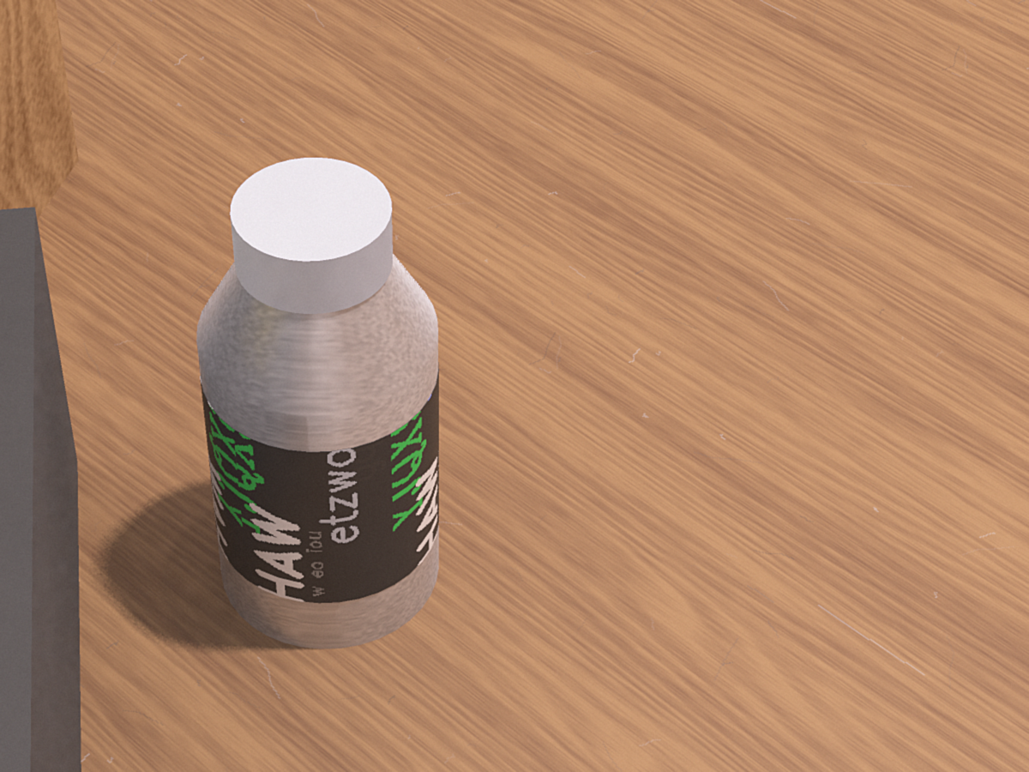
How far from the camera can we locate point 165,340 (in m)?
0.532

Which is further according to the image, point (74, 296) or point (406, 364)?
point (74, 296)

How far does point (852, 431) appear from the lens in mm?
516

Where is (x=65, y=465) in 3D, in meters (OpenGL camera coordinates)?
(-0.095, -0.017, -0.469)

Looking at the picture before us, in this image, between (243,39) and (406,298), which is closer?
(406,298)

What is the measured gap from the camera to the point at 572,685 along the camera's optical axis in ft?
1.512

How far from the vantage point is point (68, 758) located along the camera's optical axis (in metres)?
0.416

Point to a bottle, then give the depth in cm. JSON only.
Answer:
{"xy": [321, 411], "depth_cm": 41.7}

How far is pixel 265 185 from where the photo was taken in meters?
0.417

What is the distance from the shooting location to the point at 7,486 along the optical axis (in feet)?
1.294

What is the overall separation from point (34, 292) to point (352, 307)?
0.066m

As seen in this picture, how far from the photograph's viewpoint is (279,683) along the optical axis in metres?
0.460

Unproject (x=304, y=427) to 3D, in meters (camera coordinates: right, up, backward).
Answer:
(-0.040, -0.008, -0.420)

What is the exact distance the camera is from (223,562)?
0.469 metres

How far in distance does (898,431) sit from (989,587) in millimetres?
49

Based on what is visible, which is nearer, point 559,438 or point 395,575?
point 395,575

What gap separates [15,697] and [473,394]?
18.3 cm

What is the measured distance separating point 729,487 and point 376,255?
0.419ft
